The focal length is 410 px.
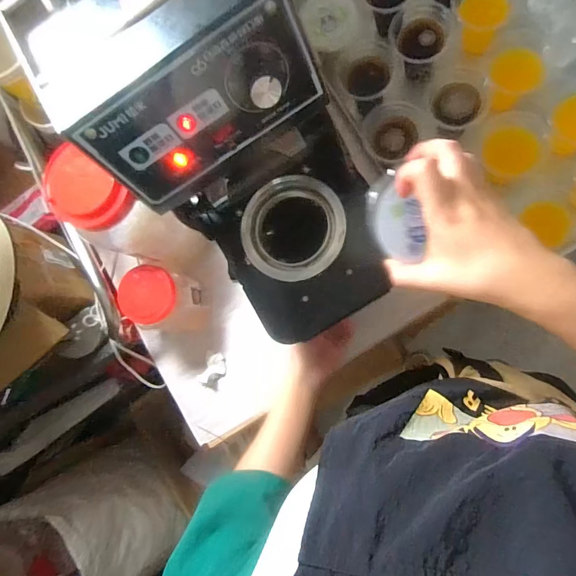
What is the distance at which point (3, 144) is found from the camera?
875 mm

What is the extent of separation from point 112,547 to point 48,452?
327mm

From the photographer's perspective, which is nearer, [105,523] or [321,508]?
[321,508]

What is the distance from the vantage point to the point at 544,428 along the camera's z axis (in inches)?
10.58

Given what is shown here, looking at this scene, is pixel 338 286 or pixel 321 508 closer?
pixel 321 508

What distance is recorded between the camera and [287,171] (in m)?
0.508

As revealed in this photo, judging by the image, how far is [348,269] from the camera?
498 millimetres

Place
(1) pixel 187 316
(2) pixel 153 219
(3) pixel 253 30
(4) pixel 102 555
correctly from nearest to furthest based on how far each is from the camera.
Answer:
(3) pixel 253 30 < (2) pixel 153 219 < (1) pixel 187 316 < (4) pixel 102 555

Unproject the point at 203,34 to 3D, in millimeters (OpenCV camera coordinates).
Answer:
(-60, -187, 324)

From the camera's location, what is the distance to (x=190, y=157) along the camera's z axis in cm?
39.7

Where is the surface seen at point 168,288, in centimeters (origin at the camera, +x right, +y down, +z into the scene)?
(-17.6, 0.4, 62.9)

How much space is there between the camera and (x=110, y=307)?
655 millimetres

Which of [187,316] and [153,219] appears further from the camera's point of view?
[187,316]

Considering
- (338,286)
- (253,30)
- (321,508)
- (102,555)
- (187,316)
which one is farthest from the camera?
(102,555)

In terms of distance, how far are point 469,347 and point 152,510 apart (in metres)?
1.027

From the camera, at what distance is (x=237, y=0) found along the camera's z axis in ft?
1.033

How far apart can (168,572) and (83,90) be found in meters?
0.433

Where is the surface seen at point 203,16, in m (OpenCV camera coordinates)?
(-0.061, -0.200, 0.324)

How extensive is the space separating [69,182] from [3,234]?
0.123 m

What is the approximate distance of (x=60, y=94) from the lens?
13.84 inches

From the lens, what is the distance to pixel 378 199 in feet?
1.162

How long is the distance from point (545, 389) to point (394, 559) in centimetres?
36.9

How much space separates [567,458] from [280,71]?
367 mm
